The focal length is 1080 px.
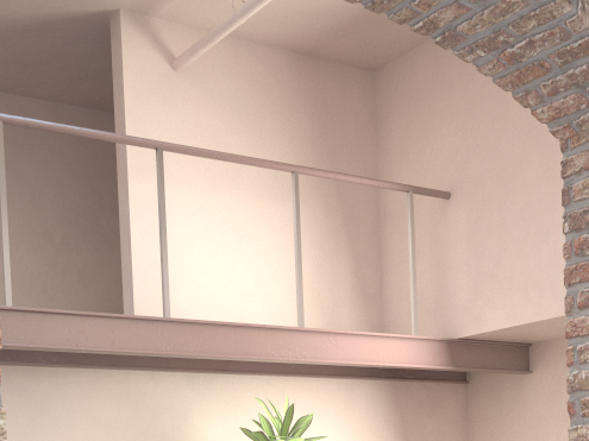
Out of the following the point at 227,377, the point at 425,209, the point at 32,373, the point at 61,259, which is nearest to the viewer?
the point at 32,373

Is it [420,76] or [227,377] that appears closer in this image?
[227,377]

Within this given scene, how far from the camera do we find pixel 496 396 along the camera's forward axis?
307 inches

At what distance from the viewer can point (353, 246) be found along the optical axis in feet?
26.2

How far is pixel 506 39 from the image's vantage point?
3052 millimetres

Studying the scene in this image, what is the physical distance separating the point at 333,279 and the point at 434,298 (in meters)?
0.77

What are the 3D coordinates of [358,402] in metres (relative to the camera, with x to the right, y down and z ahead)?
(0.44, 1.24, 7.58)

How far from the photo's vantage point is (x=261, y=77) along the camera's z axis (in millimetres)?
7871

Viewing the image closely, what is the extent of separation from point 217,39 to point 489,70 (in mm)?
4043

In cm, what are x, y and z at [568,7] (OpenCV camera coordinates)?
(68, -51, 287)

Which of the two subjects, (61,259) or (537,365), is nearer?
(537,365)

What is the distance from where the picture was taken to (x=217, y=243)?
7.40m

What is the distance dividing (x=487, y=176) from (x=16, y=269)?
3584 mm

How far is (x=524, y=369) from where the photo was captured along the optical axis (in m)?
7.52

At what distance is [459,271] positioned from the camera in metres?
7.29

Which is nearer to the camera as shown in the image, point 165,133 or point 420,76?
point 165,133

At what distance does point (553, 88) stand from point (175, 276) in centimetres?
434

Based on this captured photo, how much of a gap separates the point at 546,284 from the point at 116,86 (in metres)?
2.98

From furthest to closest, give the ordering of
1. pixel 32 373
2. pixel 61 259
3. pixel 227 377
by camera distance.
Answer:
pixel 61 259, pixel 227 377, pixel 32 373

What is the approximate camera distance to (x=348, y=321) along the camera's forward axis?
7804 millimetres

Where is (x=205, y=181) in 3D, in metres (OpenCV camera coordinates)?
(-0.57, -0.23, 7.46)

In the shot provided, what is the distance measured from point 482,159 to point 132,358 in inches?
101

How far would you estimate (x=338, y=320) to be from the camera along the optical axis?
7765 mm
